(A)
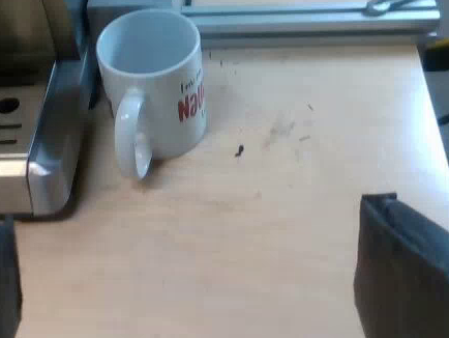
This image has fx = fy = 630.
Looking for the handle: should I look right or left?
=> left
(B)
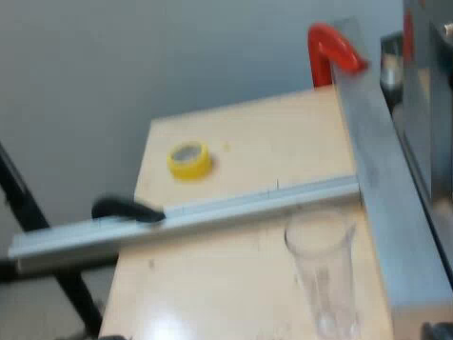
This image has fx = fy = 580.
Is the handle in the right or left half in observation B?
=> right
